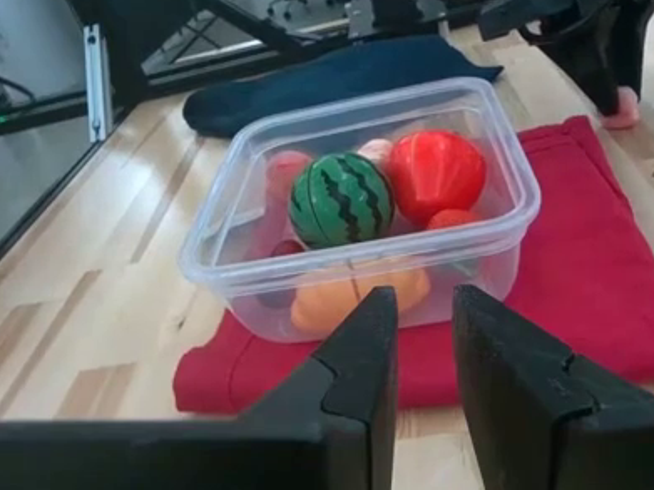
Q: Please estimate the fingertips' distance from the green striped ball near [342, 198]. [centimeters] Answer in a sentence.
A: The gap from the gripper tips to the green striped ball near [342, 198] is around 19.3 centimeters.
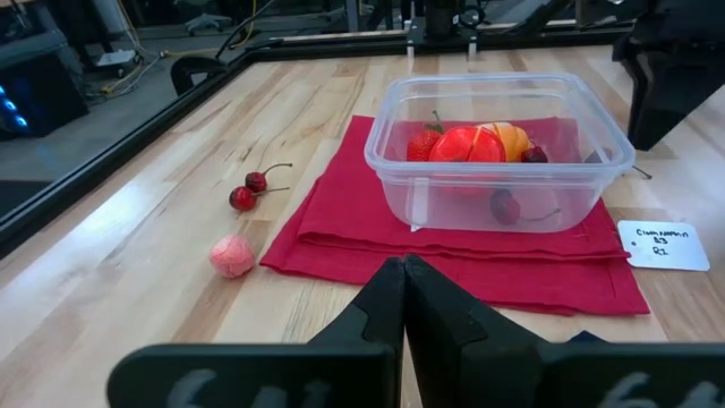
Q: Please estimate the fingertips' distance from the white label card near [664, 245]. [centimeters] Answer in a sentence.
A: The gap from the gripper tips to the white label card near [664, 245] is around 25.0 centimeters.
